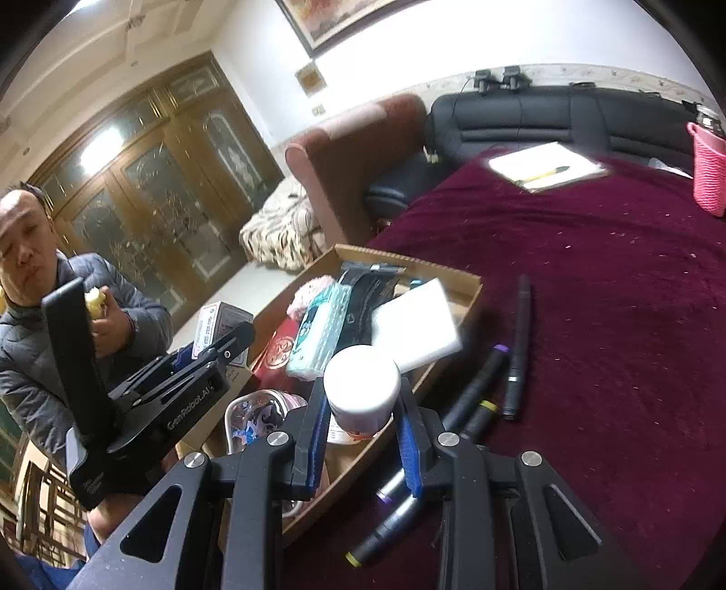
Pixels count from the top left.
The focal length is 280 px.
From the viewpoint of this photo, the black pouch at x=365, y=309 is 239 millimeters away.
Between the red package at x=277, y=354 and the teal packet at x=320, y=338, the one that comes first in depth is the teal packet.
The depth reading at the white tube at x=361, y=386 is 96 millimeters.
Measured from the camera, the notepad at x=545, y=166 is 369 millimeters away.
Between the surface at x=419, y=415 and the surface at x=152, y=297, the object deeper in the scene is the surface at x=152, y=297.
